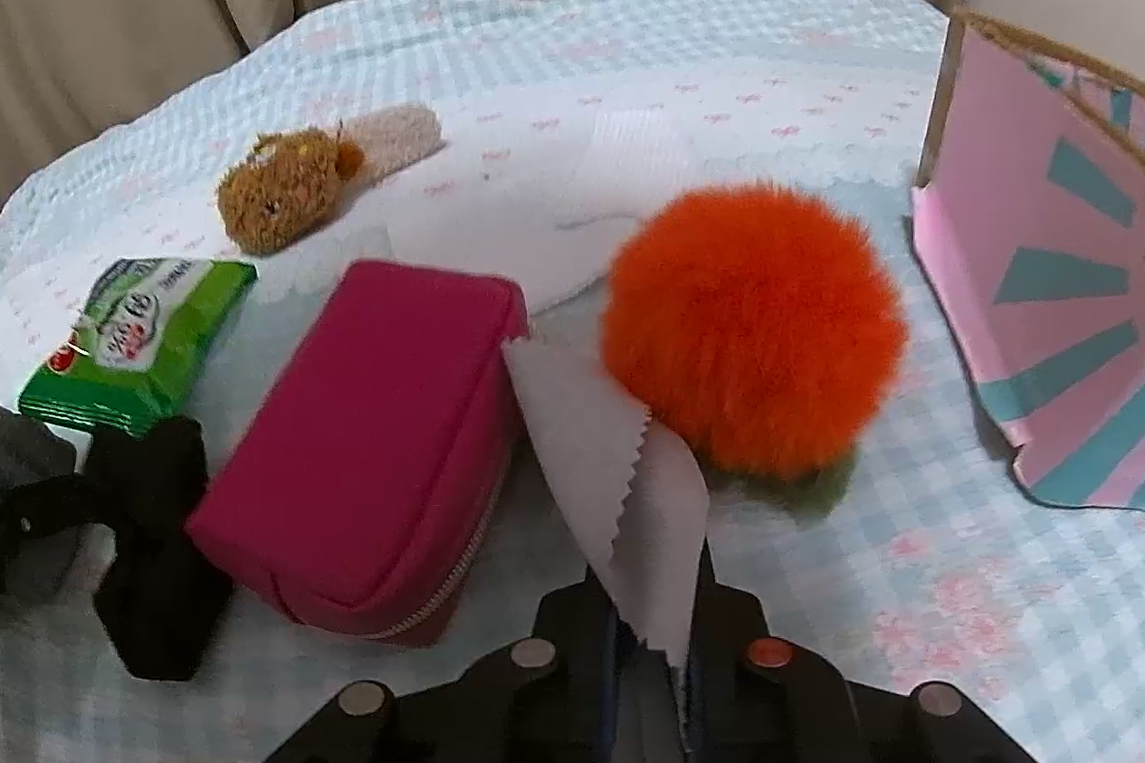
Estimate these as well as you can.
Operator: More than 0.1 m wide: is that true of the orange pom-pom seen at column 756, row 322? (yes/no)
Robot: no
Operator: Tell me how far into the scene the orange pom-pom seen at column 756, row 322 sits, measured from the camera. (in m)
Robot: 0.113
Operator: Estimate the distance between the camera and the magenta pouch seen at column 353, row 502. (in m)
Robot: 0.103
